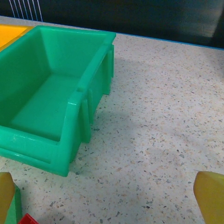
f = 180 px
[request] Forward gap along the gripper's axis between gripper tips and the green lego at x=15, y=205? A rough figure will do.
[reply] Roughly 4 cm.
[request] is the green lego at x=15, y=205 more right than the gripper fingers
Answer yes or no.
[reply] No
